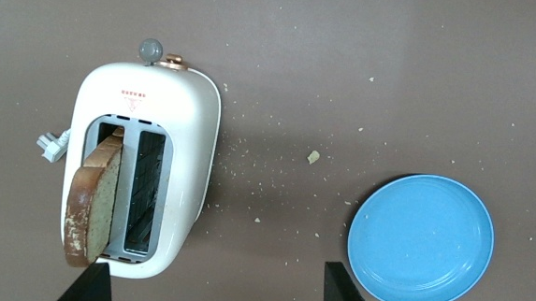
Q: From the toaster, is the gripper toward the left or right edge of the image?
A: right
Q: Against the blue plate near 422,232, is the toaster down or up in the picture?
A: up
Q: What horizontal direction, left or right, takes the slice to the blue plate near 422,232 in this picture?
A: right
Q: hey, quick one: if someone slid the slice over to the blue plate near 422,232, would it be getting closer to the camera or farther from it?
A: farther
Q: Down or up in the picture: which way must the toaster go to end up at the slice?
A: down
